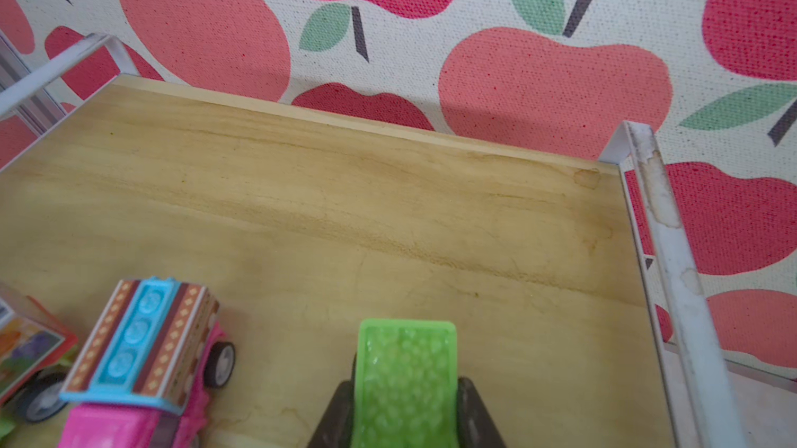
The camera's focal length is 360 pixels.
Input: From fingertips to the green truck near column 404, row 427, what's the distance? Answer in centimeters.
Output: I'd put it at 1.4 centimeters.
